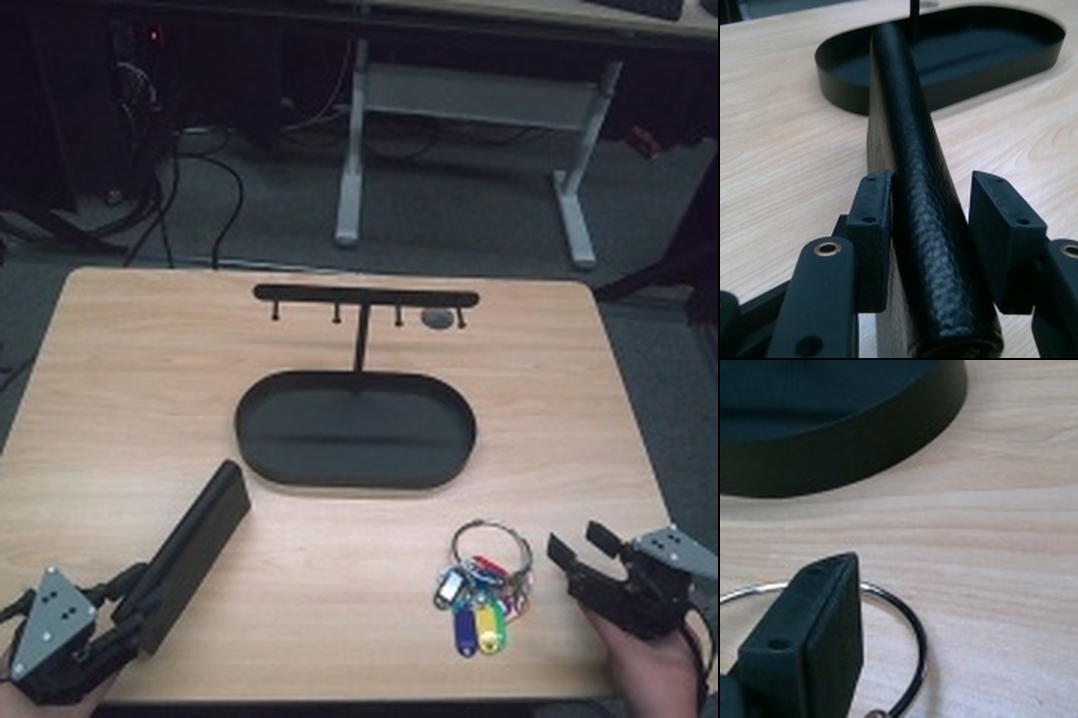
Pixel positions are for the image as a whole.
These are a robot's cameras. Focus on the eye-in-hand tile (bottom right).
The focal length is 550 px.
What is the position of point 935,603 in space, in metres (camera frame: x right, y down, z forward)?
(0.013, 0.022, 0.185)

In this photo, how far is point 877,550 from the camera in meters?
0.21

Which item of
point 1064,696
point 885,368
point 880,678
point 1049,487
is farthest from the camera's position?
point 885,368

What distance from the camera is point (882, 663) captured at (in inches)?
6.75

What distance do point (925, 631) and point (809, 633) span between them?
10.4 cm

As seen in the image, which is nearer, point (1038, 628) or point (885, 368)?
point (1038, 628)

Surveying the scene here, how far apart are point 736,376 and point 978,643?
0.885 feet

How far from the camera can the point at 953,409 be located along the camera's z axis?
26.4 cm

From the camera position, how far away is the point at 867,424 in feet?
0.76

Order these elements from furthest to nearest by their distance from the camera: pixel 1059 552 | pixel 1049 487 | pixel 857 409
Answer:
pixel 857 409
pixel 1049 487
pixel 1059 552

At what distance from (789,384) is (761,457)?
116 mm

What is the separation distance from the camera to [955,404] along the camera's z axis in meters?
0.27

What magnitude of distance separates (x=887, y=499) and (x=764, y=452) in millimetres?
54

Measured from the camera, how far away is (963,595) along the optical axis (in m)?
0.18

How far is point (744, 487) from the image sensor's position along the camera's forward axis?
25.4 cm

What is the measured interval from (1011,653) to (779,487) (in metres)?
0.13

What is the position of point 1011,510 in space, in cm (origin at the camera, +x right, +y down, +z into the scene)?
(4.4, -1.1, 21.0)

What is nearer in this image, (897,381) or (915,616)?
(915,616)

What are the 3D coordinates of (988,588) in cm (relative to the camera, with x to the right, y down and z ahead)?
(3.1, 1.7, 18.4)

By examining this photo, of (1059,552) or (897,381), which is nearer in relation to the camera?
(1059,552)

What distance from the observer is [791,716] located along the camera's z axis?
72 millimetres

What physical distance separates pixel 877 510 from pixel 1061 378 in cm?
12.1

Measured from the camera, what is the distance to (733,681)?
72 mm
